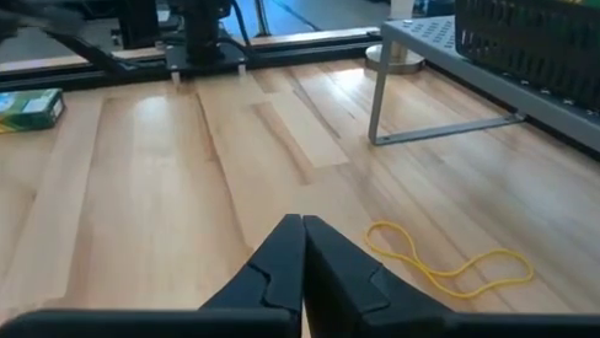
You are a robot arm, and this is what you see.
Q1. how far the spot at pixel (98, 259) from the spot at pixel (32, 198)
I need it in inches.
A1. Estimated: 4.9 inches.

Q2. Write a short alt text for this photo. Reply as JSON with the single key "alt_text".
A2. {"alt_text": "Dark gripper fingers over a wooden surface with a yellow cord, a grey metal shelf and a small green box"}

Q3. The box near (9, 111) from the spot at pixel (117, 82), distance, in inches?
A3. roughly 6.7 inches

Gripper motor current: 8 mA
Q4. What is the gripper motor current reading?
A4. It reads 8 mA.

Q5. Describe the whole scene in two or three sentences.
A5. A dark two-fingered gripper points out over a wood-grain surface, with a loose yellow cord lying to its right. A grey metal shelf holding a black basket stands at the upper right, and a green box sits at the left edge. Black equipment and a dark rail run along the back.

Q6. What depth does the camera see the box near (9, 111) at, in inches?
A6. Its depth is about 18.4 inches.

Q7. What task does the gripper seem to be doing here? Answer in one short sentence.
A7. It may be about to pick up the yellow cord lying on the wooden surface.

Q8. Estimate the real-world distance between the spot at pixel (214, 51) and the spot at pixel (346, 130). I need it in inches.
A8. approx 11.1 inches

